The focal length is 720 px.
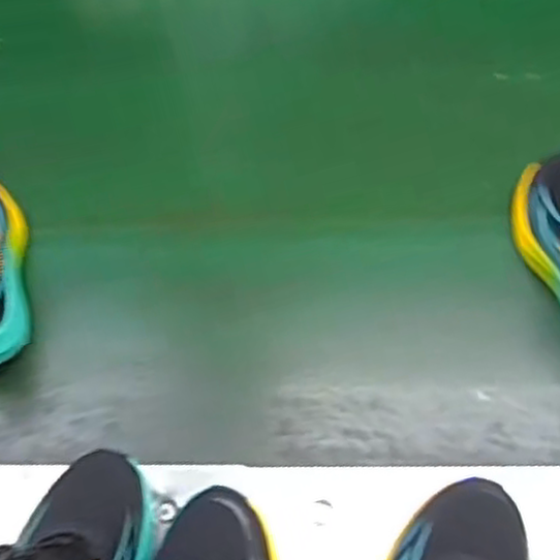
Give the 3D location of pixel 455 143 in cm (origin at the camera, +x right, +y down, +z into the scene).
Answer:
(26.7, -20.9, 108.3)

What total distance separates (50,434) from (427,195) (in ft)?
2.40

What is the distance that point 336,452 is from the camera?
55.5cm

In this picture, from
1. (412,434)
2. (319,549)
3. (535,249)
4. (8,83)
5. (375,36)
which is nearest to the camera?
(319,549)

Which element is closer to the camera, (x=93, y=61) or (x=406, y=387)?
(x=406, y=387)

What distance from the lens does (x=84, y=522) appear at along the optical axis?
45.4 cm

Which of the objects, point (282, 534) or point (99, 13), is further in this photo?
point (99, 13)

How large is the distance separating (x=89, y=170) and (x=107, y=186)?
0.119 feet

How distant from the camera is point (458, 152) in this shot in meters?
1.08

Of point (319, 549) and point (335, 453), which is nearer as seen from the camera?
point (319, 549)

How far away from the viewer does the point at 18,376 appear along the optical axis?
62.5 cm

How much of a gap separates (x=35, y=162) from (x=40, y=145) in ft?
0.09

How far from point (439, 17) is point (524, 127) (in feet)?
0.66

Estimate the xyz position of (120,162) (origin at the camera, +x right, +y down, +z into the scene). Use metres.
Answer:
(-0.242, -0.179, 1.076)

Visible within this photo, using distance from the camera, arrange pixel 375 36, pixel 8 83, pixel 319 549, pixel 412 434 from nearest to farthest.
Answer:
pixel 319 549 → pixel 412 434 → pixel 8 83 → pixel 375 36

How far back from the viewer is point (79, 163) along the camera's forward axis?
3.418ft

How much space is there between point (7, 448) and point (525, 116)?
81.3 cm

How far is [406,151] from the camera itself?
3.649 feet

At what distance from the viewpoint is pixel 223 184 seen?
1140 millimetres

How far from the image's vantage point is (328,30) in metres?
1.07

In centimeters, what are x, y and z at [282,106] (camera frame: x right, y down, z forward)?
(0.4, -27.5, 112.1)

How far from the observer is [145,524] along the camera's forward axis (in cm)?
48.8

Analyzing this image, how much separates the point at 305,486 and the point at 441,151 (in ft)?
2.34
